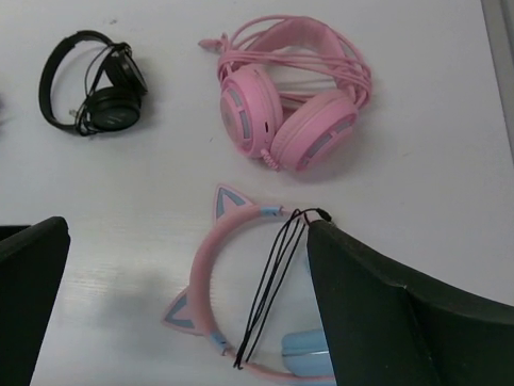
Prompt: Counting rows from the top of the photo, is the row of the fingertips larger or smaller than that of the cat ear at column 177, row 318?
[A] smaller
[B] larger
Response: A

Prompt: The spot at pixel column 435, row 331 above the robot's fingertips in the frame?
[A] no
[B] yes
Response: A

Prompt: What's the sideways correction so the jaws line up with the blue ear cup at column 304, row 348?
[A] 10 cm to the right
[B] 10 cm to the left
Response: A

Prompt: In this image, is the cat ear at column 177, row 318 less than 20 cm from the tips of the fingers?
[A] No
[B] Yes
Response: A

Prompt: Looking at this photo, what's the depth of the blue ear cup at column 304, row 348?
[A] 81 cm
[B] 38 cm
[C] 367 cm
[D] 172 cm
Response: B

